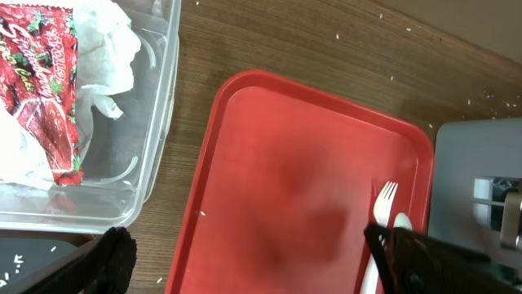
the white plastic fork left/right of gripper = right
side offset from the gripper to the textured red tray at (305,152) (centimetres) = 5 to the right
tool tip to the white plastic fork along axis (centimetres) = 21
